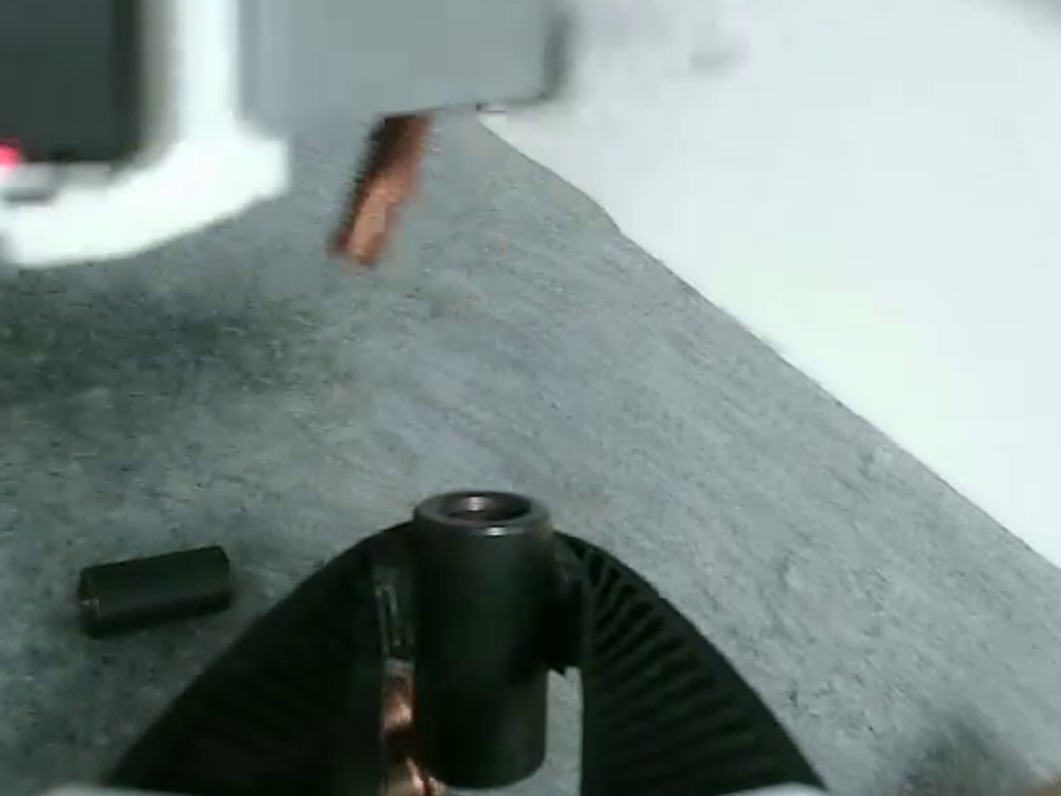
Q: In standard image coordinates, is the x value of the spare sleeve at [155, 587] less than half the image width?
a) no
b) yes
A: b
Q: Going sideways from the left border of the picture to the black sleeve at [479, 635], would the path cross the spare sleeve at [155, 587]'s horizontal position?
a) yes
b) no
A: a
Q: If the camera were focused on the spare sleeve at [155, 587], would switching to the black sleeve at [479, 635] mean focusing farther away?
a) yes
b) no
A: b
